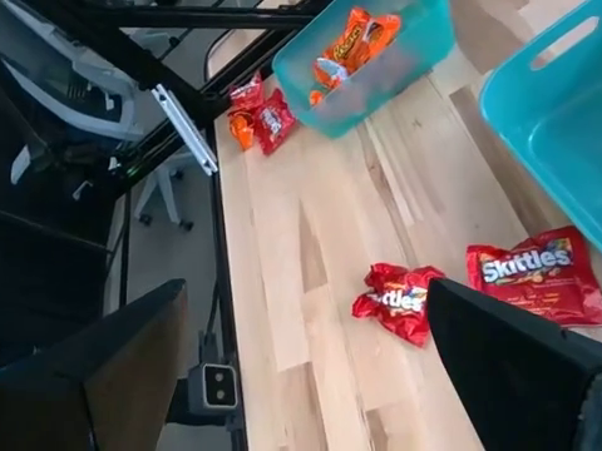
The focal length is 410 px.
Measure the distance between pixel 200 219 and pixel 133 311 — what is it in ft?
6.36

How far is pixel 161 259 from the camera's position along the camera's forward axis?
2.05 metres

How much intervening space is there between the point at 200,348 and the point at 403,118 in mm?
332

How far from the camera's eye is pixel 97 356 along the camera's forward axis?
63 mm

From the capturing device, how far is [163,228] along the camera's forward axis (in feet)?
6.97

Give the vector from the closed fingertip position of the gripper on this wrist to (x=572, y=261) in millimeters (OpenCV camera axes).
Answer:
(189, 7, 190)

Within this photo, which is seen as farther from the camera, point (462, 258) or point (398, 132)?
point (398, 132)

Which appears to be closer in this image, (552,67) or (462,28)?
(552,67)

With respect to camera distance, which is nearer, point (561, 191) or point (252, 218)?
point (561, 191)

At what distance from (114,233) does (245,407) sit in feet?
7.35

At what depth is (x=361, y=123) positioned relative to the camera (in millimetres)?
474

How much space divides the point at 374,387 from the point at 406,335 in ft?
0.18

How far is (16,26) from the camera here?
148.1 centimetres

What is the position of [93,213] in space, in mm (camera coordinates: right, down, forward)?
(-1220, -70, 2309)

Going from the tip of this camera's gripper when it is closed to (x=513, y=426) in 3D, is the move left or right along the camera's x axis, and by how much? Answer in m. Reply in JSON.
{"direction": "right", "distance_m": 0.036}

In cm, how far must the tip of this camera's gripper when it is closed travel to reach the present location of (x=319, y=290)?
32.1

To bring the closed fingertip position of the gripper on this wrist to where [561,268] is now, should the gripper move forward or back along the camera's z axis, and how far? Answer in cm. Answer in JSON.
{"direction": "forward", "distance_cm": 19.1}

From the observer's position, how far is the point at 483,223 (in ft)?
1.16

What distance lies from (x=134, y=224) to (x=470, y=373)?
2.45m

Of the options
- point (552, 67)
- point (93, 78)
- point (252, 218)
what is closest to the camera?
point (552, 67)

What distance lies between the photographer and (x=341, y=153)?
47.6 centimetres

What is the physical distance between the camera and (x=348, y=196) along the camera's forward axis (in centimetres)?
44.8

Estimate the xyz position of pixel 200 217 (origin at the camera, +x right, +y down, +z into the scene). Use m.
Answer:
(-0.498, -0.040, 1.972)

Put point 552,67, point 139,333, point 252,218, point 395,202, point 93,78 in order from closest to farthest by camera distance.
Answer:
point 139,333
point 552,67
point 395,202
point 252,218
point 93,78

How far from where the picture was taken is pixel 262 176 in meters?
0.54

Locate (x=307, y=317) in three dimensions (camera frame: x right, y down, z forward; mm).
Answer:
(6, 95, 423)

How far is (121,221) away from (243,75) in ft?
6.73
